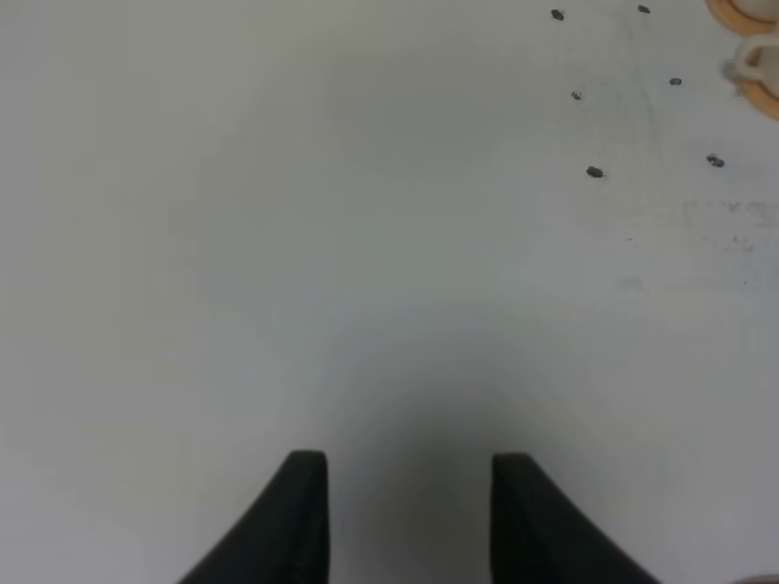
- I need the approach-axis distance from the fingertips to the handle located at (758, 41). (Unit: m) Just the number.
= 0.349
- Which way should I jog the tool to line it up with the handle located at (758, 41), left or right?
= right
